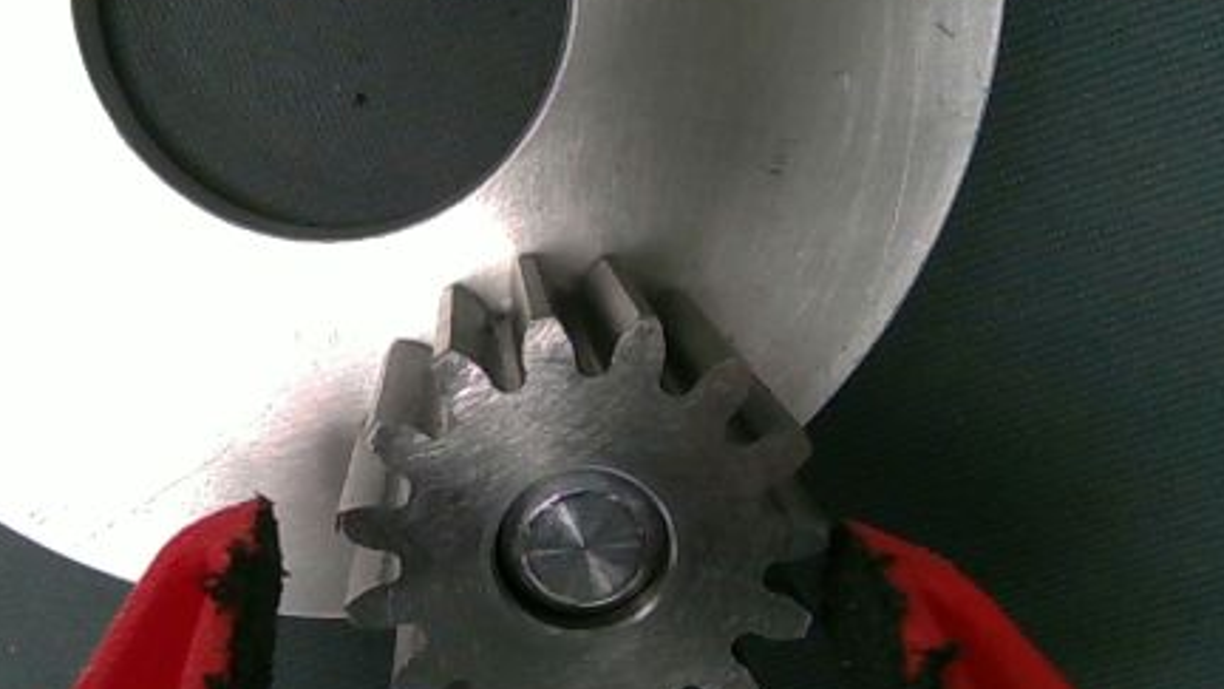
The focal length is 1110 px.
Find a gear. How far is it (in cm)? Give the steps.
Location: (573, 503)
Opposite edges: (352, 465), (799, 558)
Size in the image = sqrt((799 - 352)^2 + (558 - 465)^2) = 457 px
Actual size: about 3.8 cm
Depth = focal length * actual size / size in the image = 1110 * 3.8 / 457 = 9.2 cm
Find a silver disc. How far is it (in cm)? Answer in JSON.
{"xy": [111, 361], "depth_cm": 11.6}
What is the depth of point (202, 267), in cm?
11.4
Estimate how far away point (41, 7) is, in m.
0.108
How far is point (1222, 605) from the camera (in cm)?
12.9
